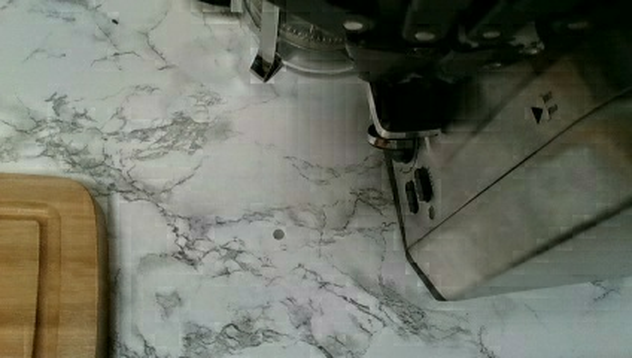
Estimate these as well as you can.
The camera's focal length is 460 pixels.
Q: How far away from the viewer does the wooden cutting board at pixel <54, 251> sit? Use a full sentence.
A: In camera coordinates, the wooden cutting board at pixel <54, 251> has a depth of 21.7 centimetres.
